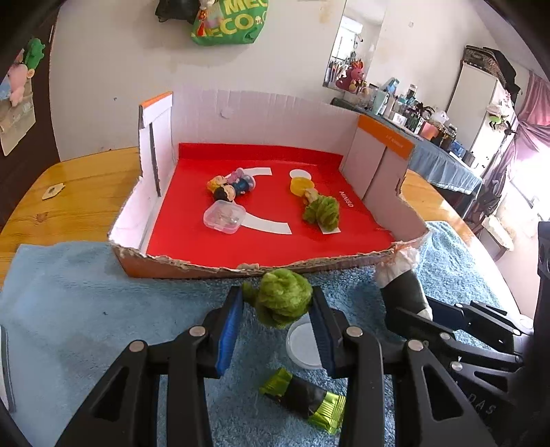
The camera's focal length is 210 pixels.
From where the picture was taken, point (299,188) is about 10.0 inches away.
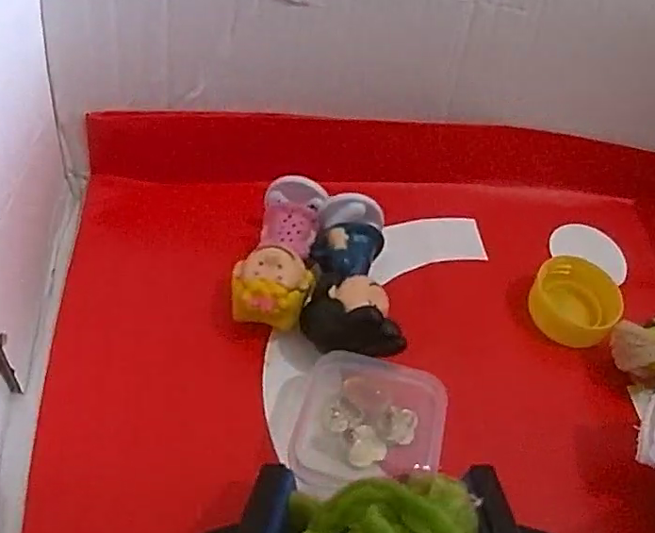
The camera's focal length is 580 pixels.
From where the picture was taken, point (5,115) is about 5.1 inches away.
